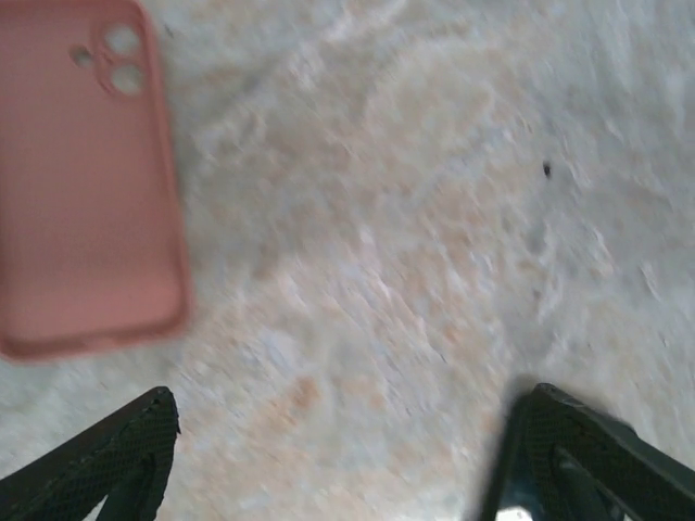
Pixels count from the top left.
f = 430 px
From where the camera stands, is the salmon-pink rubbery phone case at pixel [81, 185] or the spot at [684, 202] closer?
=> the salmon-pink rubbery phone case at pixel [81, 185]
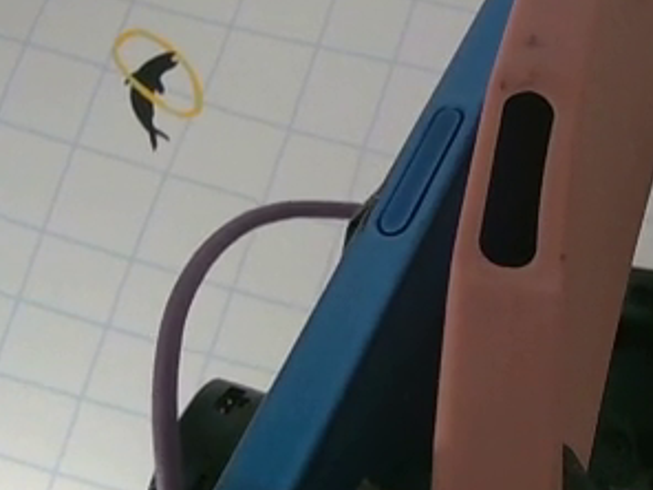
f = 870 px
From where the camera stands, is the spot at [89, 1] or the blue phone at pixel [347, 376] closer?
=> the blue phone at pixel [347, 376]
